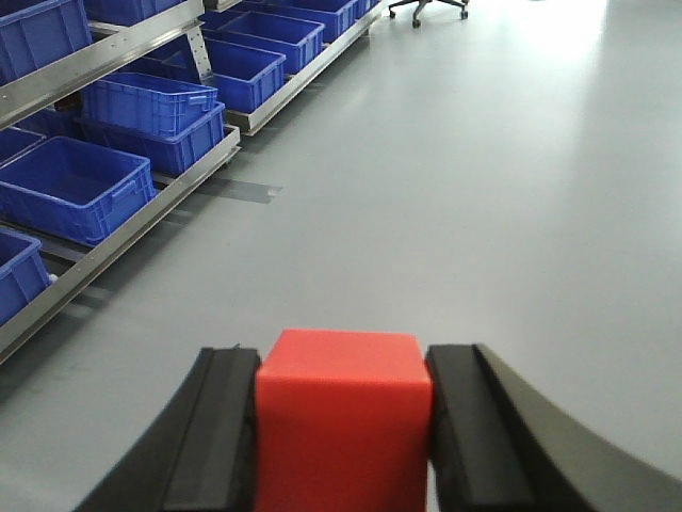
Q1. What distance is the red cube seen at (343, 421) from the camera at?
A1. 9.9 cm or so.

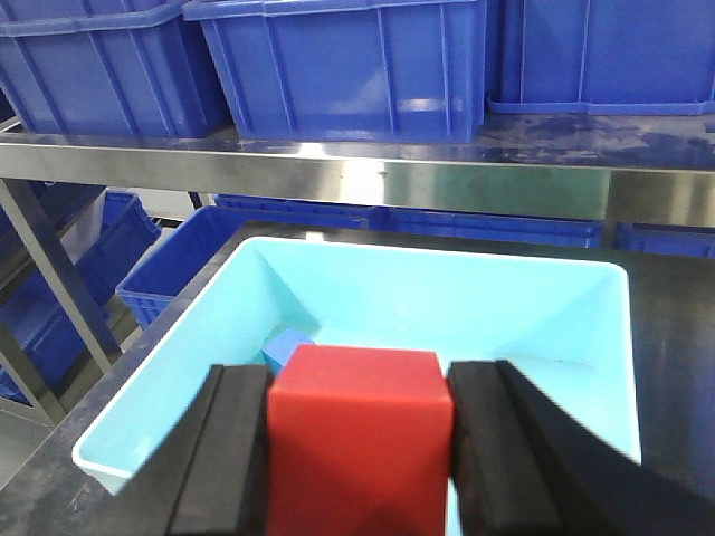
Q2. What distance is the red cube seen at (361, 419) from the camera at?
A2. 9.8 cm or so.

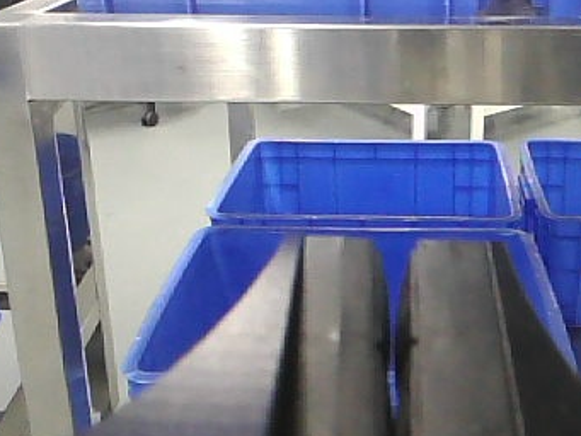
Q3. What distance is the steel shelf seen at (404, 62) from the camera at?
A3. 58.7 cm or so.

